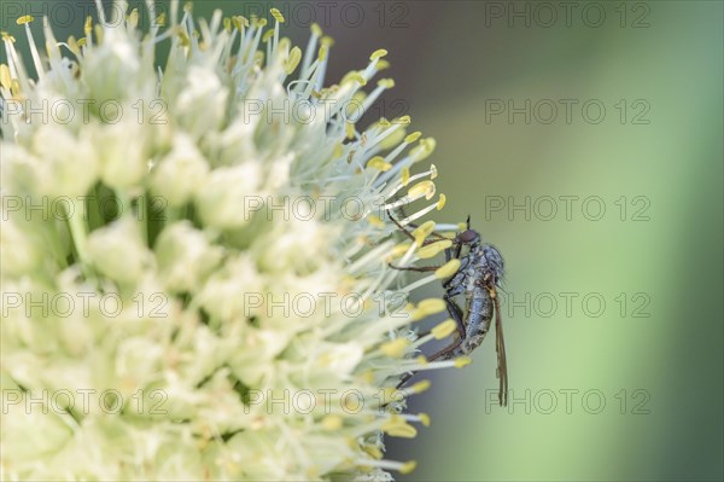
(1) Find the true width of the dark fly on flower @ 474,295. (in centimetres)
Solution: ~0.3 centimetres.
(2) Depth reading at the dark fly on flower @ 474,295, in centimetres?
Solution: ~10.7 centimetres.
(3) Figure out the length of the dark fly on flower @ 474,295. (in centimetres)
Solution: ~1.1 centimetres.
